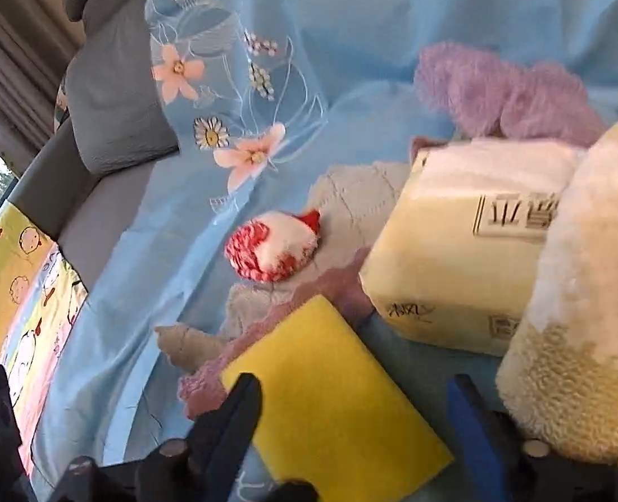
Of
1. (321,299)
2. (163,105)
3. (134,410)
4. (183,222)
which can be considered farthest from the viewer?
(163,105)

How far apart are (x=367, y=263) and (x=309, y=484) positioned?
87 millimetres

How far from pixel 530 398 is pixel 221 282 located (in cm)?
22.7

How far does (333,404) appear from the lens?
122 mm

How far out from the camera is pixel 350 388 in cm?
12.3

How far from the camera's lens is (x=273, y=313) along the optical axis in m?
0.18

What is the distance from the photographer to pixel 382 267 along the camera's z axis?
0.13 meters

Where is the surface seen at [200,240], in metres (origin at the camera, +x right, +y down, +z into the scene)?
(-0.116, -0.013, 0.358)

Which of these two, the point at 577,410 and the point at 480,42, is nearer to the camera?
the point at 577,410

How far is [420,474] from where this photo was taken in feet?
0.33

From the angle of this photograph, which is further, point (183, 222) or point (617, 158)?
point (183, 222)

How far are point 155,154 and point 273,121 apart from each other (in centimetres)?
26.2

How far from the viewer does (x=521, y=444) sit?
0.07m

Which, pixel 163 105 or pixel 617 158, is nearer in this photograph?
pixel 617 158

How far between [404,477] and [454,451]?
32mm

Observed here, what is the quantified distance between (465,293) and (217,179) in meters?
0.37

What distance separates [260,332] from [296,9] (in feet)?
1.05

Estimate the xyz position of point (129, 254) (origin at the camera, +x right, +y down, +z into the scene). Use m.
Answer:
(-0.219, -0.001, 0.380)

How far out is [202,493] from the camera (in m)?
0.06

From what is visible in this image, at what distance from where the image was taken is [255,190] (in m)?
0.31

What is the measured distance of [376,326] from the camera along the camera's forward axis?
172mm

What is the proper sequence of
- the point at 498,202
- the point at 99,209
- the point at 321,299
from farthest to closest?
1. the point at 99,209
2. the point at 321,299
3. the point at 498,202

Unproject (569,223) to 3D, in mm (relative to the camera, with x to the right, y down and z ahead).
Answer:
(69, -10, 73)
